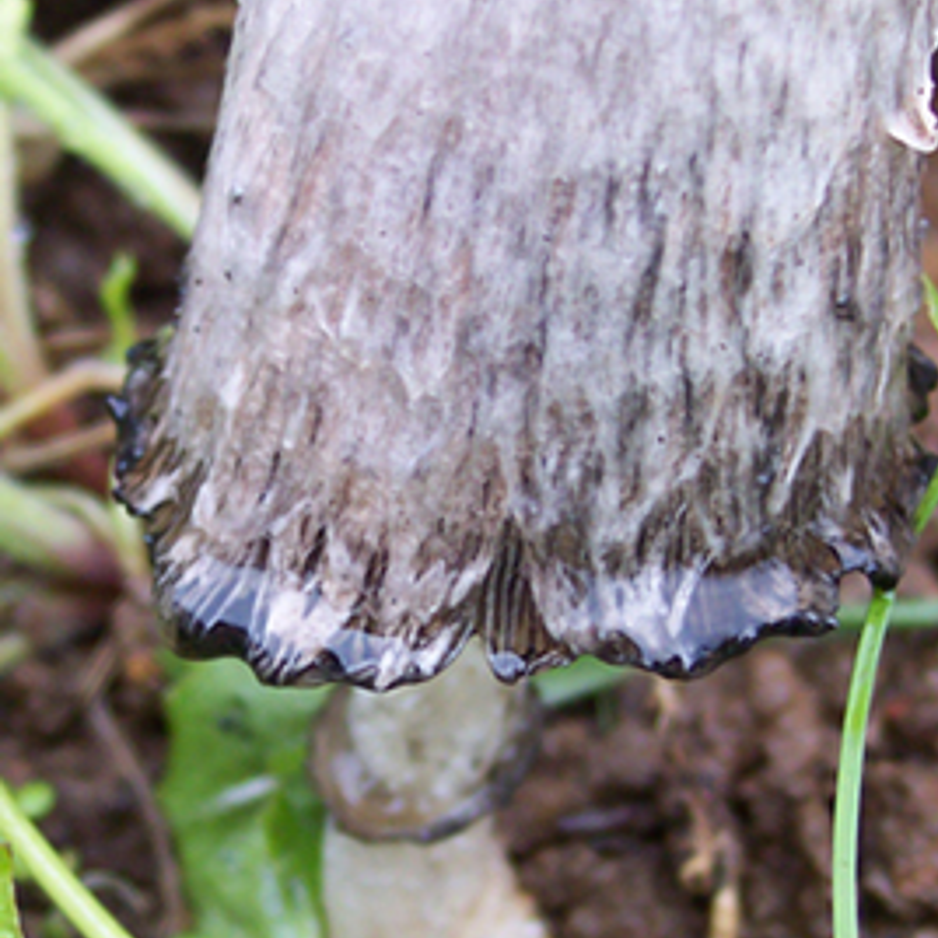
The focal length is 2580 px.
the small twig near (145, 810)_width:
0.2 cm
